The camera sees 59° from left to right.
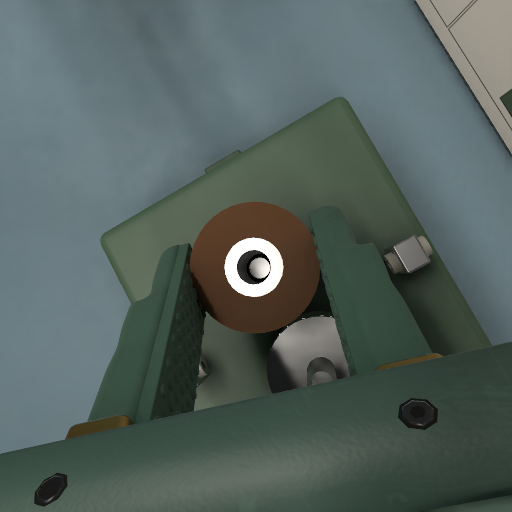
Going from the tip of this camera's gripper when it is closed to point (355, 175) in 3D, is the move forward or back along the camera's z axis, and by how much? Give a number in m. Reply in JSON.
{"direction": "forward", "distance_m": 0.040}

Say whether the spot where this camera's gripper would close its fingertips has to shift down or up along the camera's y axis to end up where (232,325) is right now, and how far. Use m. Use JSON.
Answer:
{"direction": "down", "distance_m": 0.023}

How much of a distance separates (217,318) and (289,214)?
39 millimetres

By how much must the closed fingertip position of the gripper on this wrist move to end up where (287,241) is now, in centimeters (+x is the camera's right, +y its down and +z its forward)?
(1.0, -0.3, -1.6)

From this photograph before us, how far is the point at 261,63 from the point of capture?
27.1cm

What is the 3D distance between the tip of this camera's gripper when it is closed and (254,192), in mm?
53

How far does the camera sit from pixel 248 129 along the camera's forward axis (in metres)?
0.27

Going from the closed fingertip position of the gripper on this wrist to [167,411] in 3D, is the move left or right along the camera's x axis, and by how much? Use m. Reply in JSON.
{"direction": "left", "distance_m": 0.018}

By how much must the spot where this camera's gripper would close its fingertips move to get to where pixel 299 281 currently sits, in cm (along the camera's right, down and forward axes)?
(1.3, 0.9, -1.7)

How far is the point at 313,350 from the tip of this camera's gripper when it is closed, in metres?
0.04

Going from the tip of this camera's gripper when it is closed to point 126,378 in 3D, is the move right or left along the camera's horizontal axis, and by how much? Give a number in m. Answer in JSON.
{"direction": "left", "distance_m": 0.028}

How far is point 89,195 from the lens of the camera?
283 mm

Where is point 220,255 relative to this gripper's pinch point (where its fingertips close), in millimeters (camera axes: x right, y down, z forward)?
(-11, 1, -14)

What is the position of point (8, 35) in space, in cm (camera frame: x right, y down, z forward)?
(-16.1, -14.3, 29.4)

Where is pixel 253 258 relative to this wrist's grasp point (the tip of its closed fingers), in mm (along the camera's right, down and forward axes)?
(-1, 2, 2)

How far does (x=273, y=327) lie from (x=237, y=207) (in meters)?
0.04

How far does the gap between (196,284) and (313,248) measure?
37 mm

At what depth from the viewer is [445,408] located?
0.06 meters

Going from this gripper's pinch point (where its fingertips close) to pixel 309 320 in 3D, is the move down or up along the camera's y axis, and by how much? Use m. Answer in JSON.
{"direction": "down", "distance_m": 0.025}

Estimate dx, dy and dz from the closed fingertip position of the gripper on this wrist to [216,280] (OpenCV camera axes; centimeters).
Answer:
(-1.2, 0.9, -1.4)
